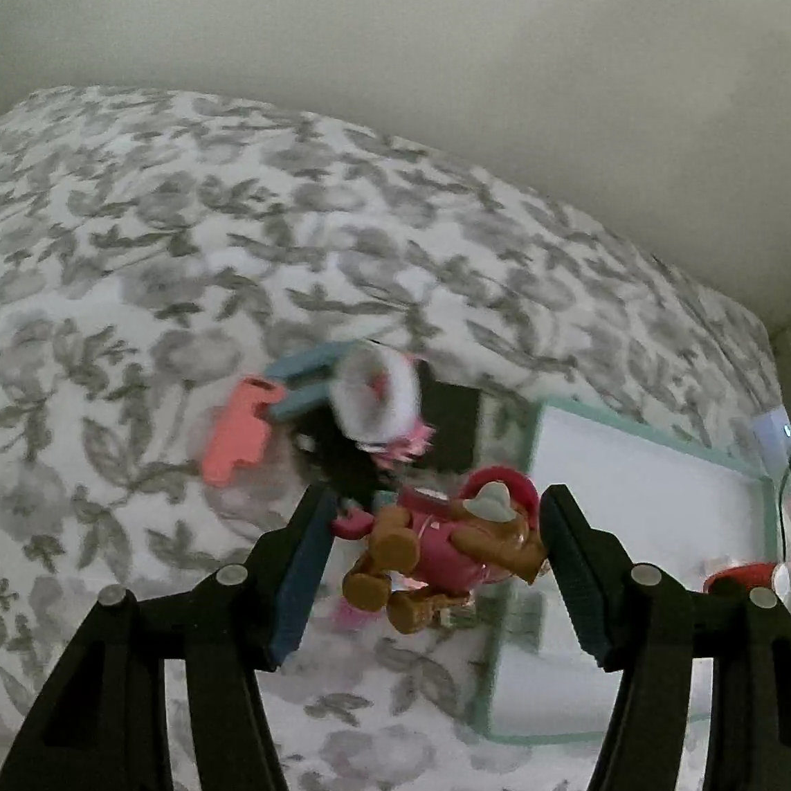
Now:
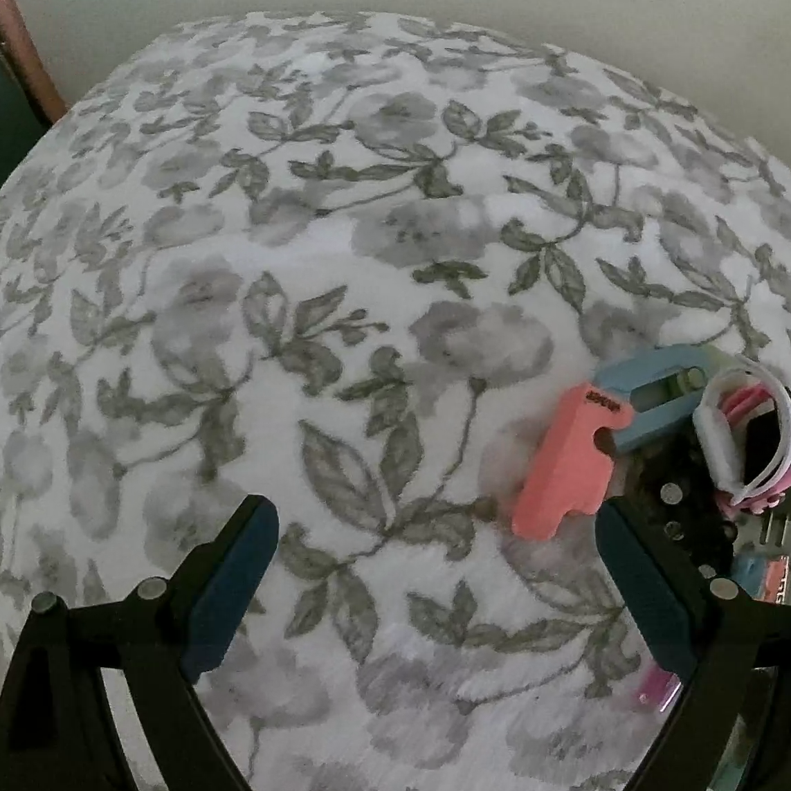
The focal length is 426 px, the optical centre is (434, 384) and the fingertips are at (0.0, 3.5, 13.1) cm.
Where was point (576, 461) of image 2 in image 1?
[237, 427]
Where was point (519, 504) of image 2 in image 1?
[207, 461]
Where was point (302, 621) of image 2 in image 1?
[85, 556]
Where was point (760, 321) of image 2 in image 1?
[436, 317]
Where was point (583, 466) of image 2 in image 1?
[243, 429]
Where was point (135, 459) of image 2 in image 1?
out of view
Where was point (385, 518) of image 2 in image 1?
[130, 477]
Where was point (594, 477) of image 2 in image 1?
[252, 437]
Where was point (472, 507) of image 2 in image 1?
[183, 466]
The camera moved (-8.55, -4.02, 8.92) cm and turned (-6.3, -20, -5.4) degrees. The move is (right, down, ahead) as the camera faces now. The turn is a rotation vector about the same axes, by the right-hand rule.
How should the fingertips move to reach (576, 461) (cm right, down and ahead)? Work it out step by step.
In image 1: (237, 427)
Lens distortion: too large to triangulate
Depth by eye: about 16.2 cm
Right of the camera: about 5.7 cm
Down from the camera: about 3.1 cm
From the fingertips = (right, down, depth) - fingertips = (5.7, 3.1, 16.2) - (0.0, 3.5, 13.1) = (5.7, -0.4, 3.1) cm
Between the fingers? no
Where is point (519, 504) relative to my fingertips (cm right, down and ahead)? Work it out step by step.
In image 1: (207, 461)
Lens distortion: too large to triangulate
Depth by eye: about 16.3 cm
Right of the camera: about 3.4 cm
Down from the camera: about 4.8 cm
From the fingertips = (right, down, depth) - fingertips = (3.4, 4.8, 16.3) - (0.0, 3.5, 13.1) = (3.4, 1.3, 3.2) cm
Between the fingers? no
